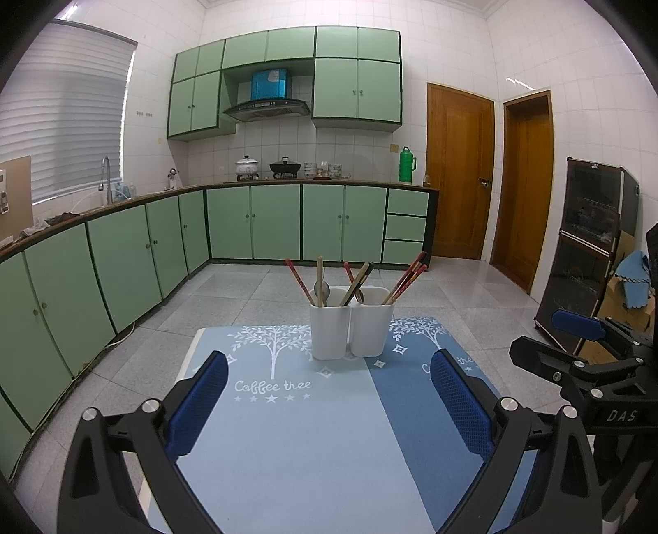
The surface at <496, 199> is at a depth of 2.38 m.
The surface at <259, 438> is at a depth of 0.30 m.
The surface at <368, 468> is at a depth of 0.26 m.
